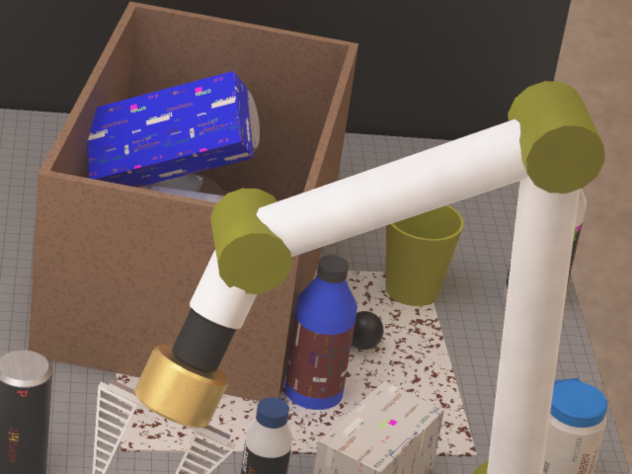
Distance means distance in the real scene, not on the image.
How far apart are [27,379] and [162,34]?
57.4 cm

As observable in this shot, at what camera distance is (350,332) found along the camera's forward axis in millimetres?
2006

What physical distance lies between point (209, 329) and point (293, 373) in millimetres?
382

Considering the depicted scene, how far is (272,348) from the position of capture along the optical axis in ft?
6.58

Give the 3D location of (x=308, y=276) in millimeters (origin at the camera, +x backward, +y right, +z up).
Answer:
(-2142, -8, -41)

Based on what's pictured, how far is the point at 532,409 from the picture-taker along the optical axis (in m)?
1.68

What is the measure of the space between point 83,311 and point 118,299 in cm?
4.1

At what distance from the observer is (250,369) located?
6.642ft

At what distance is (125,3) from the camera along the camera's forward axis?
2398 mm

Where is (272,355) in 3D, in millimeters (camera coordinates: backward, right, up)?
(-2010, -44, -117)

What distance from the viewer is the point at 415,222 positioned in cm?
223.2

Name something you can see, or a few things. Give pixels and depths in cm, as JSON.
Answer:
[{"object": "bottle", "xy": [322, 338], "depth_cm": 199.4}, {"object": "box", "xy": [382, 435], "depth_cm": 190.4}]

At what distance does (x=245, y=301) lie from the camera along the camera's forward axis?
166.3cm

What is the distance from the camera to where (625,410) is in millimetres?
3640

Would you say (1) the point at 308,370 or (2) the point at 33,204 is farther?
(2) the point at 33,204

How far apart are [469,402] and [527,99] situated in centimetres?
60.0

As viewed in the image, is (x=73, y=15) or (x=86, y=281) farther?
(x=73, y=15)

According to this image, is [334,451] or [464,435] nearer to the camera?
[334,451]
